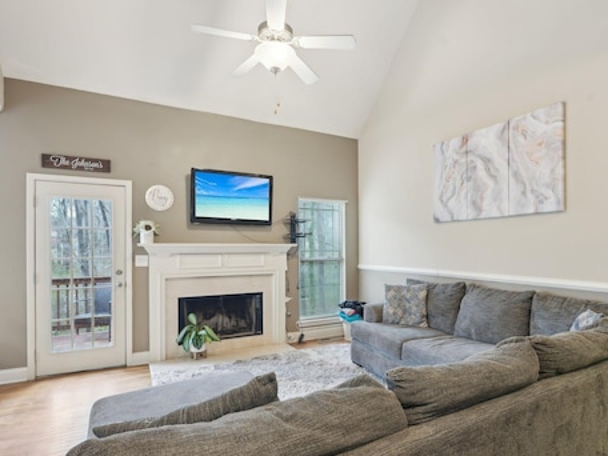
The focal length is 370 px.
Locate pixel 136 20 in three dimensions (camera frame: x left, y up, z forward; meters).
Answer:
(1.57, 1.95, 3.79)

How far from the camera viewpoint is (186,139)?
4.55 meters

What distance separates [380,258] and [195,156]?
266cm

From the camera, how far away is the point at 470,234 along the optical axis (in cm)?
372

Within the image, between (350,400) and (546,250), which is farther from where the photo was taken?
(546,250)

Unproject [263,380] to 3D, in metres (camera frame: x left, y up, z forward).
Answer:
(0.13, -0.51, 1.22)

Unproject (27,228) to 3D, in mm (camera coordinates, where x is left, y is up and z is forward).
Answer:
(2687, -21, 3861)

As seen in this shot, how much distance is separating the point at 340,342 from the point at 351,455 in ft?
13.7

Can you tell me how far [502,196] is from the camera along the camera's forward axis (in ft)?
11.1

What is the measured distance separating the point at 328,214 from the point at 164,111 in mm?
2451

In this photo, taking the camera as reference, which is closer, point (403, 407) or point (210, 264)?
point (403, 407)

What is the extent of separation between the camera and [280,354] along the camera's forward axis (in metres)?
4.34

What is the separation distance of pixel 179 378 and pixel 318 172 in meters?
3.09

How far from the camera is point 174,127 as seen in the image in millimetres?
4499

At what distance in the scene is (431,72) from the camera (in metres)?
4.22

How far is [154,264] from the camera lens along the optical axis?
4255mm

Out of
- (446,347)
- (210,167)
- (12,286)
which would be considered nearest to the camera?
(446,347)

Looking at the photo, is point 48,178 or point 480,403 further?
point 48,178

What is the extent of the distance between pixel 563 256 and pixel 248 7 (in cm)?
366

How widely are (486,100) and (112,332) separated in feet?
14.8

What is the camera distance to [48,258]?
3925 mm

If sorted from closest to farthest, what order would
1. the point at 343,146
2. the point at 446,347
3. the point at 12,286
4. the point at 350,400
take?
the point at 350,400 < the point at 446,347 < the point at 12,286 < the point at 343,146

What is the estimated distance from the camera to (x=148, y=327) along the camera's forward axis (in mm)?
4248
